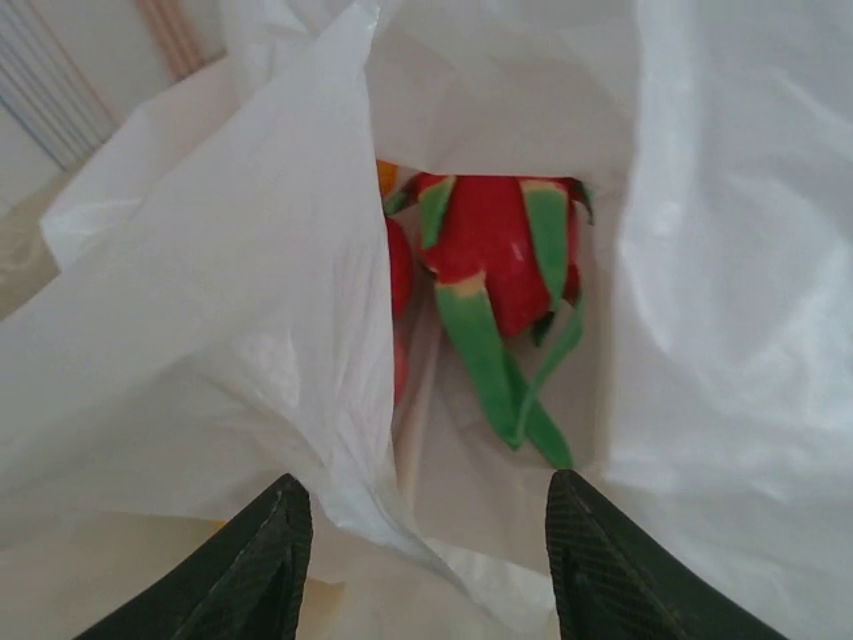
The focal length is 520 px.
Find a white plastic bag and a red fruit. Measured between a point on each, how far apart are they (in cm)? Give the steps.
White plastic bag: at (249, 327), depth ≈ 10.6 cm
Red fruit: at (397, 246), depth ≈ 29.0 cm
Gap in the image plane ≈ 4.7 cm
Depth gap = 29.0 - 10.6 = 18.4 cm
Straight-line distance = √(gap in the image plane² + depth gap²) = √(4.7² + 18.4²) = 19.0 cm
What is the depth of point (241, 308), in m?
0.107
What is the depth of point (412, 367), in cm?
30.8
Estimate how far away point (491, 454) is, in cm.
28.0
